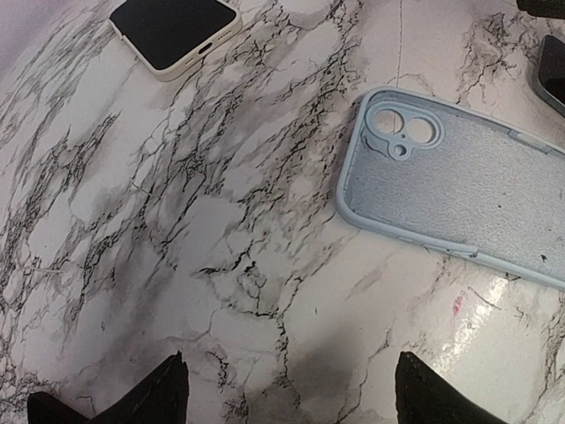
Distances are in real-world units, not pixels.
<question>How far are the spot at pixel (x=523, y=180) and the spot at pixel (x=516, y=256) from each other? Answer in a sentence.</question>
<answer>It's about 4.2cm.</answer>
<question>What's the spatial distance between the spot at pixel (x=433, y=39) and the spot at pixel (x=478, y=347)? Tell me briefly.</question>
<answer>About 18.5cm, straight-line.</answer>
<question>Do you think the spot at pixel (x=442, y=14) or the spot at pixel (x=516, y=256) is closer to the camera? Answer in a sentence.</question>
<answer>The spot at pixel (x=516, y=256) is closer.</answer>
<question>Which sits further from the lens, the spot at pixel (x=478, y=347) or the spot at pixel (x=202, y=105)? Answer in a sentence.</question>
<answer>My answer is the spot at pixel (x=202, y=105).</answer>
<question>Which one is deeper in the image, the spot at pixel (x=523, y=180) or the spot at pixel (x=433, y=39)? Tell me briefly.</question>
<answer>the spot at pixel (x=433, y=39)</answer>
